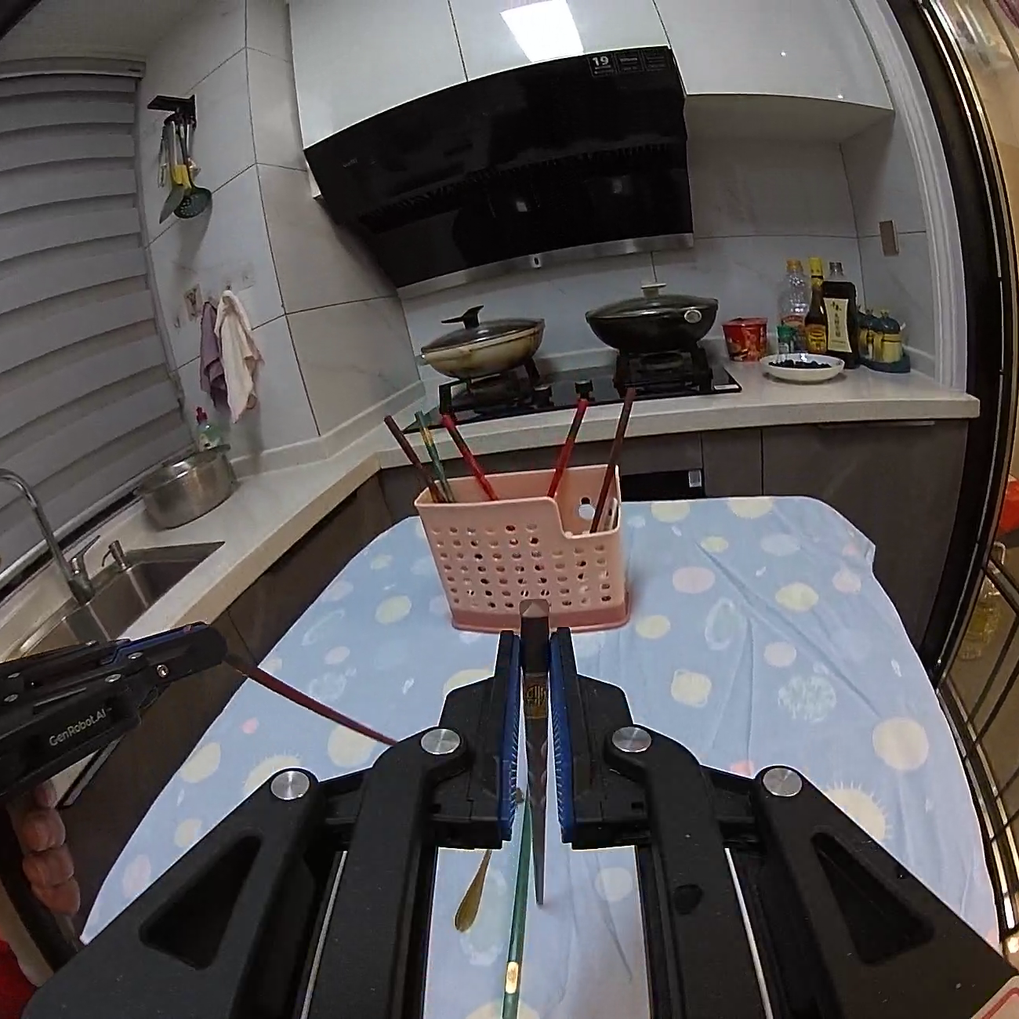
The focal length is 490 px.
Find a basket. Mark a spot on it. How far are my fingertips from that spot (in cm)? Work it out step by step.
Where the fingertips would meet: at (540, 661), depth ≈ 12.9 cm
Basket: at (523, 546), depth ≈ 43.5 cm
Ahead = object depth − fingertip depth = 43.5 − 12.9 = 30.6 cm
Right of the fingertips ≈ -1.3 cm
Down from the fingertips ≈ -1.9 cm
Straight-line distance = √(ahead² + right² + down²) = √(30.6² + (-1.3)² + (-1.9)²) = 30.7 cm
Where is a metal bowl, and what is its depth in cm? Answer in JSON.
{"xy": [187, 486], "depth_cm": 87.6}
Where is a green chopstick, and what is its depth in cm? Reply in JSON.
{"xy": [518, 918], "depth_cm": 22.5}
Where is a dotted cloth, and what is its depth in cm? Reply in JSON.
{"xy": [762, 645], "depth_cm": 39.5}
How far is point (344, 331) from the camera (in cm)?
112.2
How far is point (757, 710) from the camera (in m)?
0.335
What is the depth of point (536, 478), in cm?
46.9
